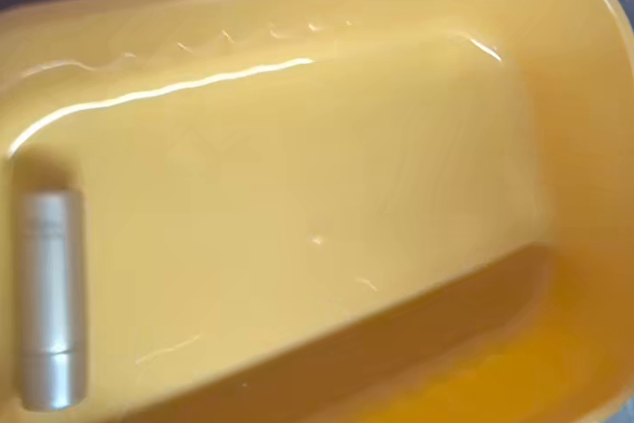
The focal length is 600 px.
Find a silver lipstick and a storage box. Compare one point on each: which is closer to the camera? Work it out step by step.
Silver lipstick: at (50, 298), depth ≈ 18.6 cm
Storage box: at (588, 162), depth ≈ 26.0 cm
Depths: 18.6 < 26.0
Closer to the camera: silver lipstick
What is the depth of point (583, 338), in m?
0.26
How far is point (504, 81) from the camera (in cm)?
27.8
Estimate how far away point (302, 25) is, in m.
0.21
